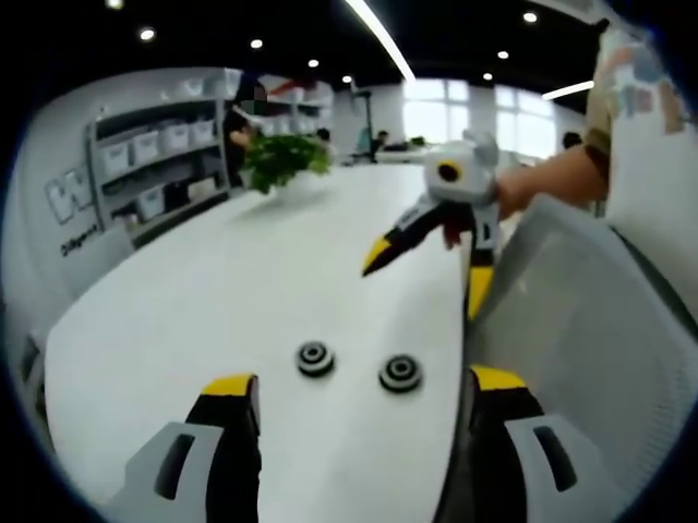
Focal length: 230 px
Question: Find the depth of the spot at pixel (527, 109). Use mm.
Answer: 3012 millimetres

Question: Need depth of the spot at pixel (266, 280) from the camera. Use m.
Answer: 0.405 metres

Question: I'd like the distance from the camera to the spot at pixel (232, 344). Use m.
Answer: 0.273 metres

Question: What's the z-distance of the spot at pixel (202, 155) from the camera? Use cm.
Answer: 216.8 centimetres

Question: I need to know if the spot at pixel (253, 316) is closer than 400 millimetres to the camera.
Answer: Yes

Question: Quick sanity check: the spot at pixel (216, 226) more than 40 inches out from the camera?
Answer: No

